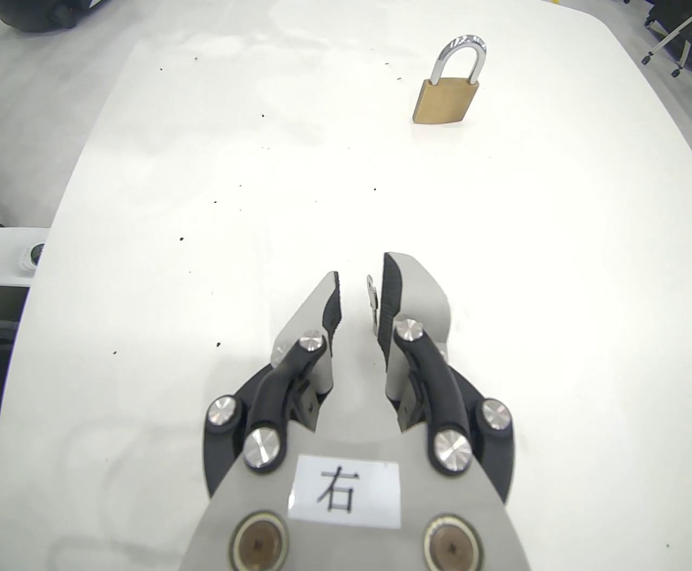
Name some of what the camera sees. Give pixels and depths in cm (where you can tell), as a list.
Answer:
- white table (216,162): 18.8 cm
- small silver key (372,303)

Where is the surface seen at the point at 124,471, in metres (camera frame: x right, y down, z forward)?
(-0.112, 0.102, 0.116)

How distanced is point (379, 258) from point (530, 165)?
0.504 ft

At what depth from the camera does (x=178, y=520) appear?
0.110m

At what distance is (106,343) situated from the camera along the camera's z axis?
0.139 meters

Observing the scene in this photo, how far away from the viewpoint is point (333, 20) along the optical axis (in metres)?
0.265

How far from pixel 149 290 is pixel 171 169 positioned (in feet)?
0.309

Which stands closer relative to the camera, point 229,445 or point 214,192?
point 229,445

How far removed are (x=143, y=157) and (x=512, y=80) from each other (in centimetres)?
34.0

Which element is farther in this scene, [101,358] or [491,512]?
[101,358]

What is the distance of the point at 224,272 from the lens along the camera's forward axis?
157mm

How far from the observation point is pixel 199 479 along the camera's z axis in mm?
117

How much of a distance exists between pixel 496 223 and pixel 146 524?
0.870 feet

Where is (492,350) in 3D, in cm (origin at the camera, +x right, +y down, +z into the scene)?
(8.4, 4.5, 14.4)

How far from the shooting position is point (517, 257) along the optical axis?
16.9 cm

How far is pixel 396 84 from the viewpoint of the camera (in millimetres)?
229

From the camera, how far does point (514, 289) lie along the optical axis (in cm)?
16.0

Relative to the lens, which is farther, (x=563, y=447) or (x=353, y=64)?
(x=353, y=64)
